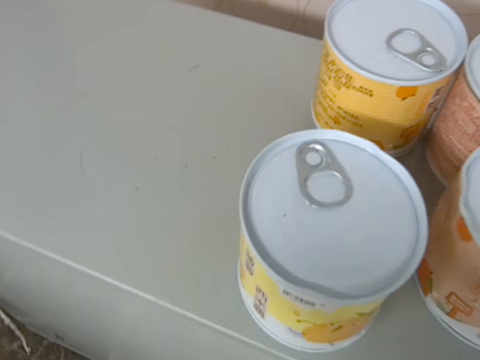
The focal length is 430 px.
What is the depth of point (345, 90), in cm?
23.2
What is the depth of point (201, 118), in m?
0.278
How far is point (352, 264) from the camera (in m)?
0.163
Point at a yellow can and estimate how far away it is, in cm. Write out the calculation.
Position in the image: (393, 36)
Endpoints: (324, 42), (447, 88)
Apparent span = √((447 − 324)² + (88 − 42)²) = 131 px
Physical span ≈ 6.6 cm
Depth = focal length × physical span / apparent span = 430 × 6.6 / 131 = 21.7 cm
